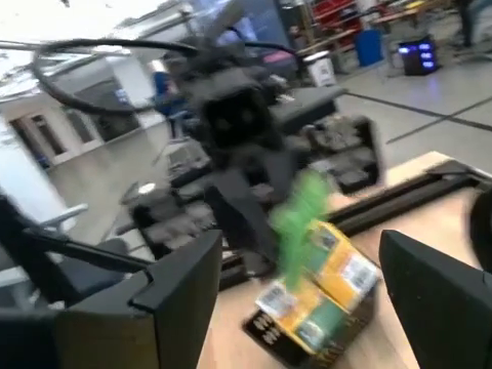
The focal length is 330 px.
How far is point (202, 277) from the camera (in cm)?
8.5
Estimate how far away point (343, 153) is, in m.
0.249
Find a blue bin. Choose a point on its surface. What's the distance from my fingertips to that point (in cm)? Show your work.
Where the fingertips would meet: pixel (302, 243), depth ≈ 10.9 cm
Blue bin: pixel (368, 39), depth ≈ 537.6 cm
Ahead = object depth − fingertip depth = 537.6 − 10.9 = 526.7 cm
Right of the fingertips ≈ 158.8 cm
Down from the fingertips ≈ -240.0 cm
Straight-line distance = √(ahead² + right² + down²) = √(526.7² + 158.8² + (-240.0)²) = 600.2 cm
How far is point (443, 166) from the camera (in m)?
0.638
